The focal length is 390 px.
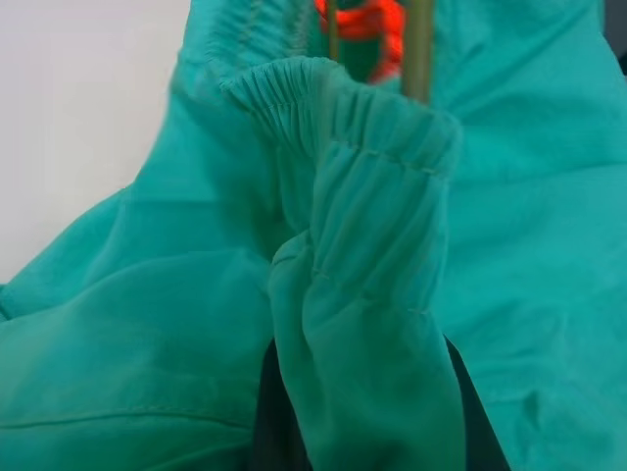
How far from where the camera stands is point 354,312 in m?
0.062

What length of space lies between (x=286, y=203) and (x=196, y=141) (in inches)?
1.34

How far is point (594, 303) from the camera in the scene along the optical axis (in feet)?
0.354

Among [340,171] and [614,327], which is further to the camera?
[614,327]

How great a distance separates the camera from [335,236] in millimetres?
64

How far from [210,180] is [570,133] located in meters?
0.109

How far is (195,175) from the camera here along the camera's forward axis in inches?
4.58

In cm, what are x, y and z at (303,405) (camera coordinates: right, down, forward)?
(-0.2, 2.7, 6.1)

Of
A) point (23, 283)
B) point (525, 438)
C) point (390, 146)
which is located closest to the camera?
point (390, 146)

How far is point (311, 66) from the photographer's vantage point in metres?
0.081

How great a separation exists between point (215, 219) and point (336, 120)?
0.062 metres

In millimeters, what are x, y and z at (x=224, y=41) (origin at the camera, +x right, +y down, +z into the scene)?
(-26, -57, 112)

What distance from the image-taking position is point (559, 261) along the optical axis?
109 millimetres

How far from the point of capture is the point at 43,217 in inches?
7.31

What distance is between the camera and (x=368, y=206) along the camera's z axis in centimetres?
6.2

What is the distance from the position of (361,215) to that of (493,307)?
6.1 centimetres

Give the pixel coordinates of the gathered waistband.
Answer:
(343, 117)

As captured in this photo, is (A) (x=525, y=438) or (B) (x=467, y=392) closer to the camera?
(B) (x=467, y=392)
